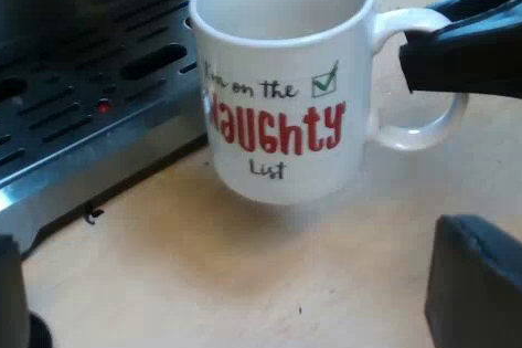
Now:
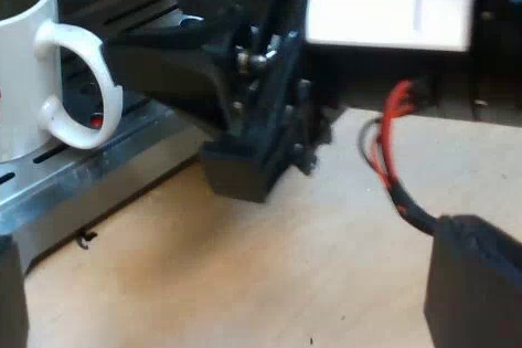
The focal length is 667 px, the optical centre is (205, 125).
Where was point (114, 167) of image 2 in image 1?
[119, 146]
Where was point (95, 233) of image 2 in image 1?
[101, 210]
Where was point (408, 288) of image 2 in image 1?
[397, 265]
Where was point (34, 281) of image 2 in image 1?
[44, 251]
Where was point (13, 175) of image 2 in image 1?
[23, 152]
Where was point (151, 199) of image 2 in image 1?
[155, 181]
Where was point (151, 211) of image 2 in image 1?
[154, 192]
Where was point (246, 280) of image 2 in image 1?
[241, 254]
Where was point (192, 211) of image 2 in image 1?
[193, 193]
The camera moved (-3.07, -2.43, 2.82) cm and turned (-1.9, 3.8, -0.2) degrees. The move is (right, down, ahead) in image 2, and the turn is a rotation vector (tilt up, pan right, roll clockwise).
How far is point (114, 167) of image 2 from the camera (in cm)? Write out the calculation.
Same point in image 1: (119, 146)
Lens distortion: small
Corrected for the turn = (119, 146) rotated by (1.9, -3.8, 0.2) degrees = (74, 124)
Parallax in y = 124 - 167 = -43 px
Pixels from centre = 124 - 125 = -1 px
Depth = (focal length * move down - pixels from centre * move ahead) / parallax = (667 * (-2.43) - (-1) * 2.82) / (-43) = (-1620.81 - (-2.82)) / (-43) = -1617.99 / (-43) = 37.6 cm
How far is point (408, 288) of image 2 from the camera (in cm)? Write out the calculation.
Same point in image 1: (397, 265)
Lens distortion: small
Corrected for the turn = (397, 265) rotated by (1.9, -3.8, 0.2) degrees = (348, 241)
Parallax in x = 348 - 408 = -60 px
Pixels from centre = 348 - 205 = 143 px
Depth = (focal length * move right - pixels from centre * move ahead) / parallax = (667 * (-3.07) - 143 * 2.82) / (-60) = (-2047.69 - 403.26) / (-60) = -2450.95 / (-60) = 40.8 cm
